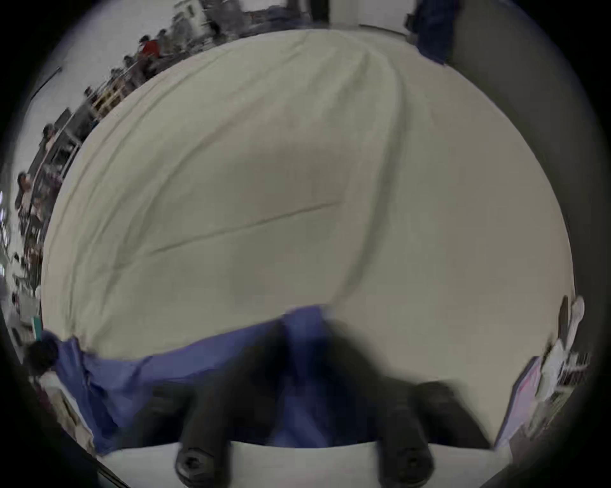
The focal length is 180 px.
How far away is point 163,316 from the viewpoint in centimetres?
11.4

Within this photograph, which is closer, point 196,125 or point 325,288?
point 325,288

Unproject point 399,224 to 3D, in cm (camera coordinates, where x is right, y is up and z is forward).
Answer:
(7.4, 1.6, 12.9)

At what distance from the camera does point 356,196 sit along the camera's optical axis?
0.446 feet

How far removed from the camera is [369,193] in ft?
0.448

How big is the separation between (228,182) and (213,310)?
0.107m

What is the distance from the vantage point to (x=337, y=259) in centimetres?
12.3

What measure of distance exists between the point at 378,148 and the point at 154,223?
9.16 inches

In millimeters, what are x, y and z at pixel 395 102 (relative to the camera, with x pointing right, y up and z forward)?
(122, 194, 177)

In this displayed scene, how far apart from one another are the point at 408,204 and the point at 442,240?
4.3cm

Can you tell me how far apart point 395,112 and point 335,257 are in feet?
0.665

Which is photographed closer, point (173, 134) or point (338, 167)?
point (338, 167)

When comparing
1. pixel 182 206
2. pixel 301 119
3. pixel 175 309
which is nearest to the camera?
pixel 175 309

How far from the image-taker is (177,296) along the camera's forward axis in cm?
11.9

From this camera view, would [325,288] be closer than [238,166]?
Yes

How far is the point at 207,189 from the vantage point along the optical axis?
0.144 meters

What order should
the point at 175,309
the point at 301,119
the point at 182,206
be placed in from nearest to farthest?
the point at 175,309 → the point at 182,206 → the point at 301,119

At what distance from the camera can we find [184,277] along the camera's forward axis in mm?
123

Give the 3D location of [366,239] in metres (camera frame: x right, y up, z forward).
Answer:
(0.044, 0.004, 0.126)

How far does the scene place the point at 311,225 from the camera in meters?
0.131

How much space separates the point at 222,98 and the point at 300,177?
0.685 feet

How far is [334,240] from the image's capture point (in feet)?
0.416

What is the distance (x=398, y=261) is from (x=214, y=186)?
16.5 centimetres
